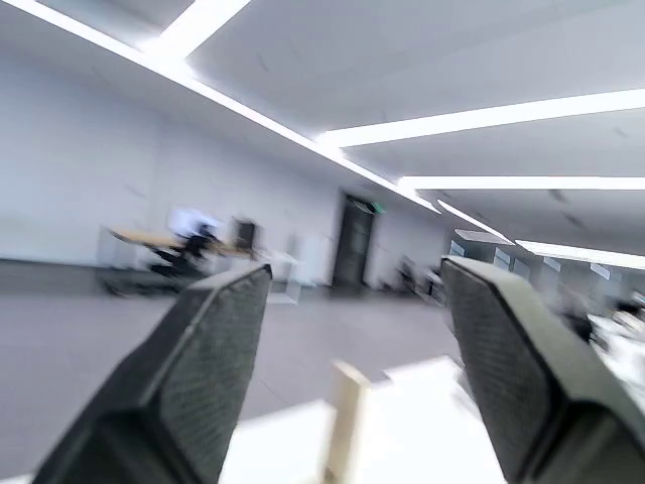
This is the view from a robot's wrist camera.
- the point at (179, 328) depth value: 6.3 centimeters
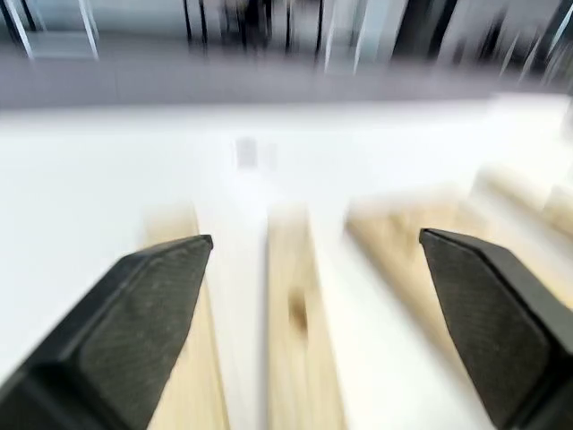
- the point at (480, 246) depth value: 7.0 centimeters
